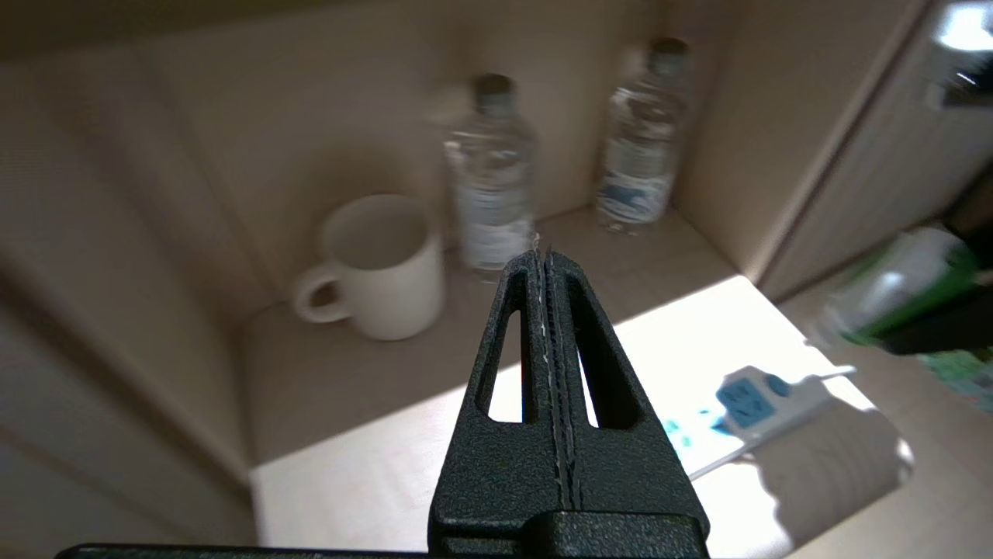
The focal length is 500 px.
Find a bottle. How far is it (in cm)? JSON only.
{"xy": [649, 102], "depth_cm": 43.2}
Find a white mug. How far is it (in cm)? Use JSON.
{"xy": [381, 237], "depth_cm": 44.1}
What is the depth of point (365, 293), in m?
0.399
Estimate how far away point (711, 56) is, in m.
0.448
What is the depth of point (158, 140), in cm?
32.8
